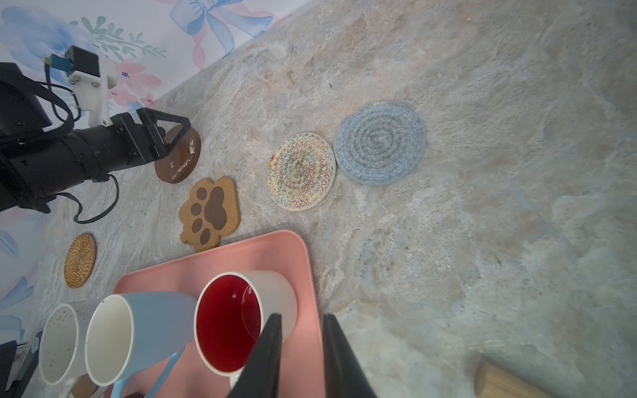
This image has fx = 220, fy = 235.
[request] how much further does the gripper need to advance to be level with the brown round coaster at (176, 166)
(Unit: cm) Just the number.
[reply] 33.6
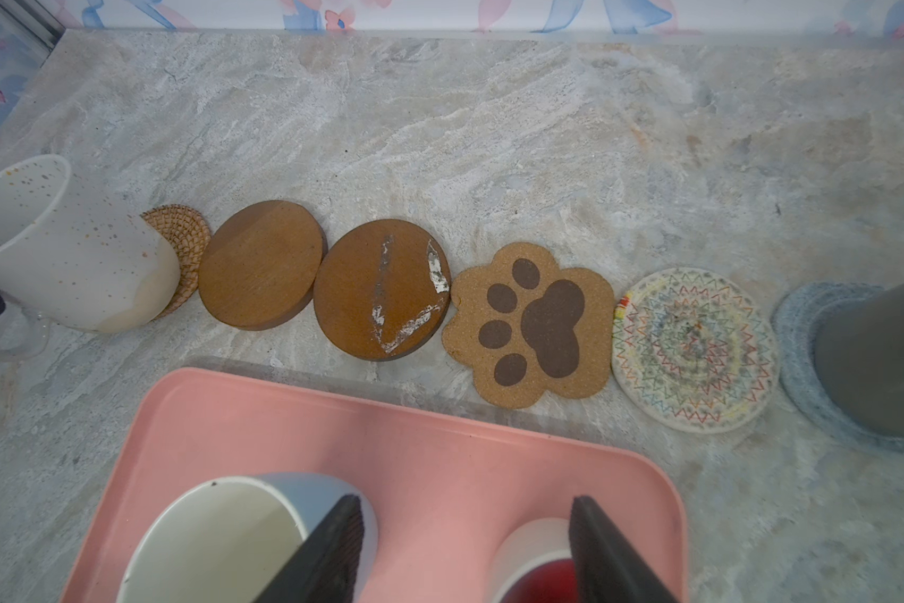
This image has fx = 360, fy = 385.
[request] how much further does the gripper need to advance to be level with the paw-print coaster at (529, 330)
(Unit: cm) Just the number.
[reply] 17.1
